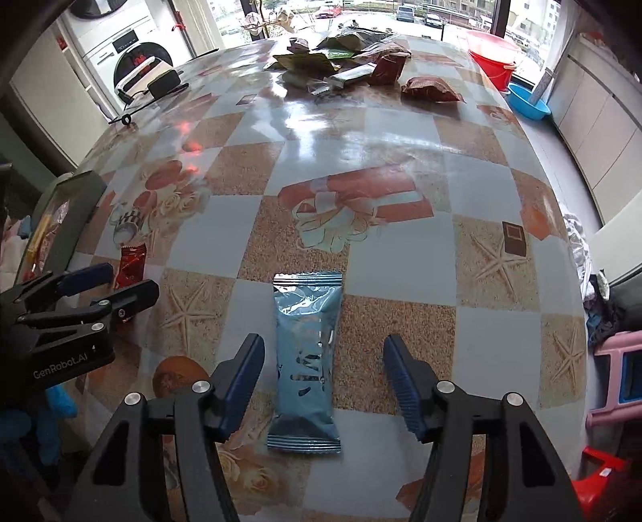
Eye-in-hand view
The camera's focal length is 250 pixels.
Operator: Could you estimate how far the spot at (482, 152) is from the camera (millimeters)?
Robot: 163
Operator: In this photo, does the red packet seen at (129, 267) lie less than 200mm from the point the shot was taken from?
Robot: Yep.
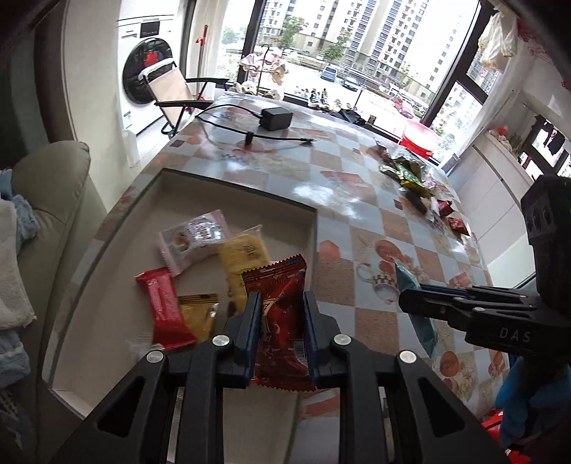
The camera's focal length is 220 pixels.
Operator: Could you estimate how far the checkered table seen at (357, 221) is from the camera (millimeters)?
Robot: 316
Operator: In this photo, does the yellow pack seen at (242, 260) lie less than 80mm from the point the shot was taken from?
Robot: Nope.
